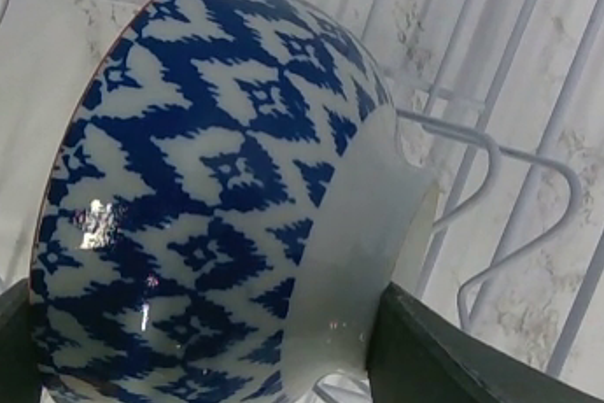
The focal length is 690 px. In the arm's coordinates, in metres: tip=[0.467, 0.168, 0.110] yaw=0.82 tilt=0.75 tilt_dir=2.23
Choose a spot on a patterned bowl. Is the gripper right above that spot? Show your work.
Patterned bowl: pixel (237, 200)
Where the gripper would land: (206, 296)
Offset right in the picture ≈ 0.001 m
Offset up in the picture ≈ 0.024 m
Picture right, in the arm's axes = (cos(yaw), sin(yaw)) = (cos(0.82), sin(0.82)) = (0.682, 0.731)
Picture up, in the arm's axes = (-sin(yaw), cos(yaw)) = (-0.731, 0.682)
Move = offset right · picture right + offset up · picture up = 0.001 · (0.682, 0.731) + 0.024 · (-0.731, 0.682) = (-0.017, 0.017) m
Goal = tip + move = (0.467, 0.168) + (-0.017, 0.017) = (0.450, 0.185) m
Distance to move = √((-0.017)² + 0.017²) = 0.024 m
Lined up (within 0.02 m)? 0.024 ≥ 0.02, so no
